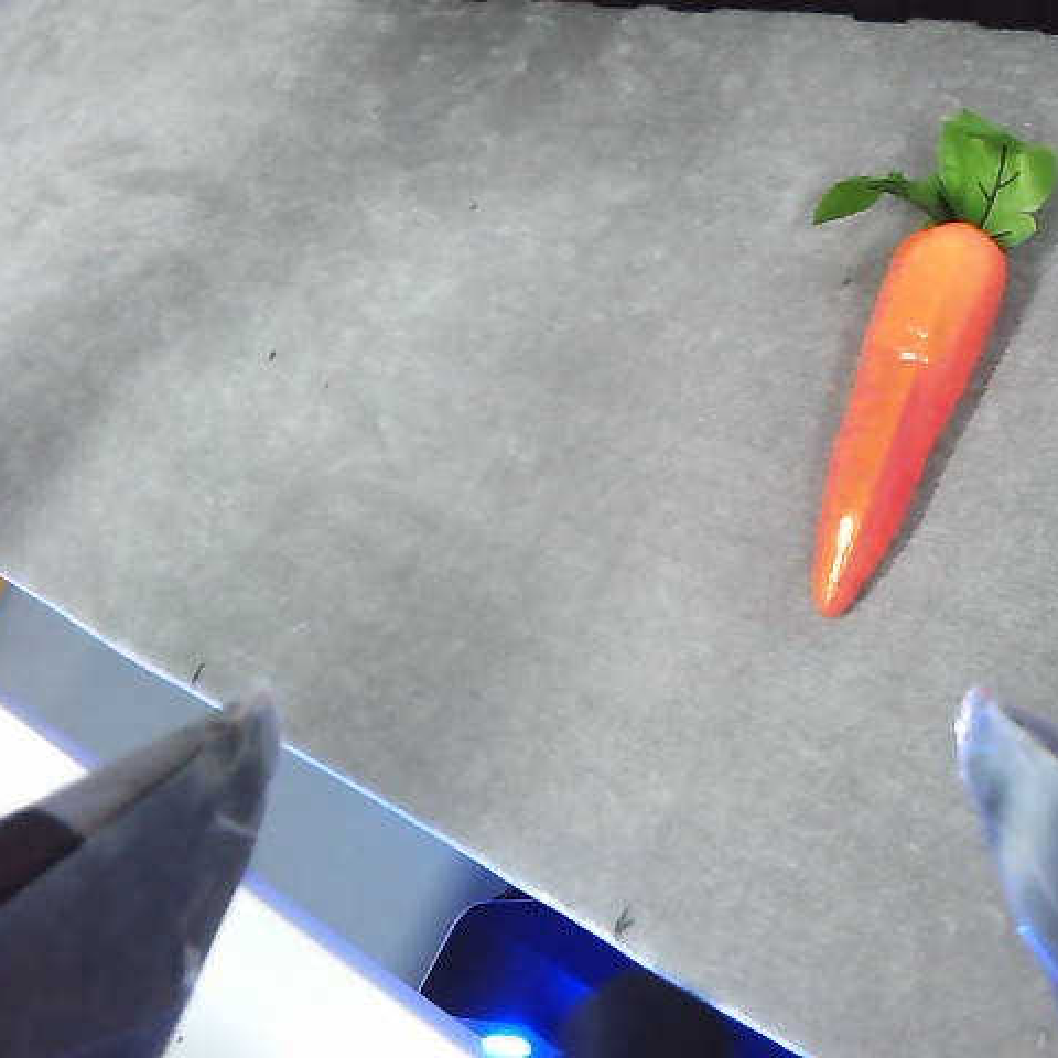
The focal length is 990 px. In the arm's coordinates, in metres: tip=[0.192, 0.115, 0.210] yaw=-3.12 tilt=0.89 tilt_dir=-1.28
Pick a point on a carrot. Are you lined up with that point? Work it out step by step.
Carrot: at (909, 406)
Where the gripper would land if it went straight down: (831, 900)
Gap right in the picture ≈ 0.044 m
Gap up in the picture ≈ 0.147 m
Picture right, in the arm's axes = (cos(yaw), sin(yaw)) = (cos(-3.12), sin(-3.12)) = (-1.000, -0.022)
Picture up, in the arm's axes = (-sin(yaw), cos(yaw)) = (0.022, -1.000)
Move = gap right * picture right + gap up * picture up = 0.044 * (-1.000, -0.022) + 0.147 * (0.022, -1.000) = (-0.041, -0.148) m
Target = tip + move = (0.192, 0.115) + (-0.041, -0.148) = (0.151, -0.033) m
Distance to move = sqrt((-0.041)^2 + (-0.148)^2) = 0.154 m
Lined up (within 0.02 m)? 0.154 >= 0.02, so no
